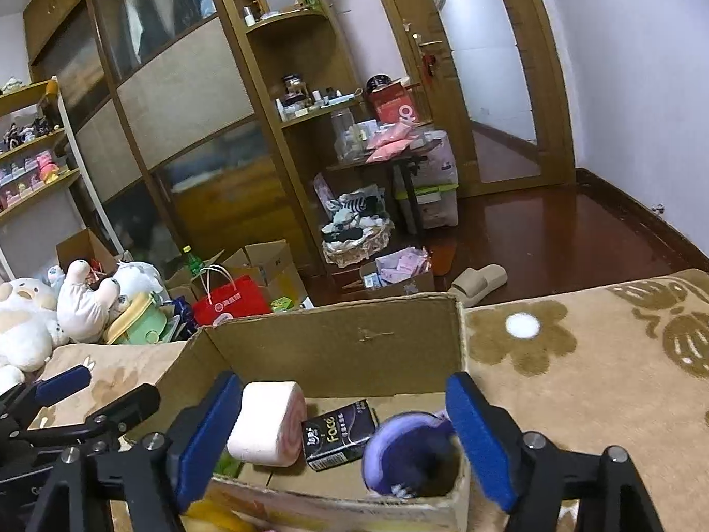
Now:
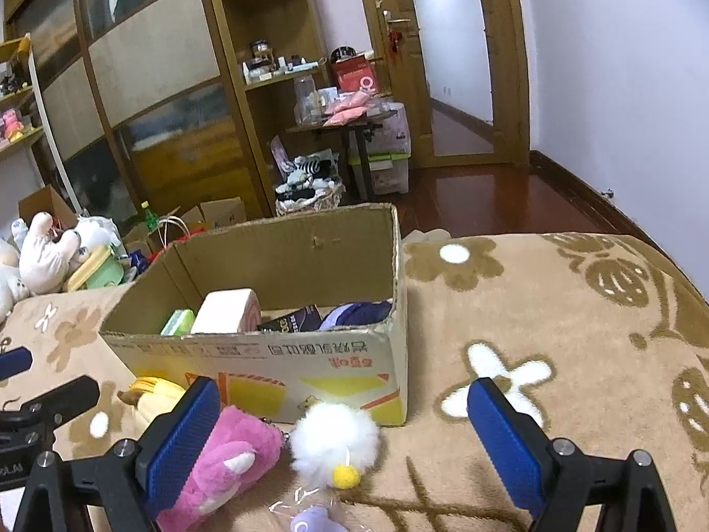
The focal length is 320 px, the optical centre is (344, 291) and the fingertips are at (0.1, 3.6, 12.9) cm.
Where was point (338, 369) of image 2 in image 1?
[391, 521]
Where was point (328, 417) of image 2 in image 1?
out of view
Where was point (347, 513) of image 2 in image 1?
out of view
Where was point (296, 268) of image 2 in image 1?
[344, 360]
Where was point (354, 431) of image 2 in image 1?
out of view
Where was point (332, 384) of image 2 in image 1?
[384, 526]
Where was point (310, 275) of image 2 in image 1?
[359, 366]
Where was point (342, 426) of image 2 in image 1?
out of view
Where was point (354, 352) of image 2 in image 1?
[410, 516]
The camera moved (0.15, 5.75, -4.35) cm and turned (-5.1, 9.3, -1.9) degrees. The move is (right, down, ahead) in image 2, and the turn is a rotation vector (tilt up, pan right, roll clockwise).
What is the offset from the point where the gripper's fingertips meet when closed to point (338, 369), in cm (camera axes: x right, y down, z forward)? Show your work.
In image 1: (391, 521)
Lens distortion: too large to triangulate
Depth ≈ 18.2 cm
Right of the camera = (x - centre x) * depth / focal length = (338 - 344) * 18.2 / 320 = -0.3 cm
Down from the camera = (y - centre y) * depth / focal length = (369 - 291) * 18.2 / 320 = 4.4 cm
Offset = (right, down, depth) - fingertips = (-0.3, 4.4, 18.2) - (0.1, 3.6, 12.9) = (-0.4, 0.8, 5.3) cm
Would closing now pinch that exact spot? no
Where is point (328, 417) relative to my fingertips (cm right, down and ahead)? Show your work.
In image 1: out of view, so can't triangulate
Depth ≈ 19.1 cm
Right of the camera ≈ -1.0 cm
Down from the camera ≈ 7.9 cm
Offset = (right, down, depth) - fingertips = (-1.0, 7.9, 19.1) - (0.1, 3.6, 12.9) = (-1.1, 4.3, 6.2) cm
Would closing now pinch that exact spot? no
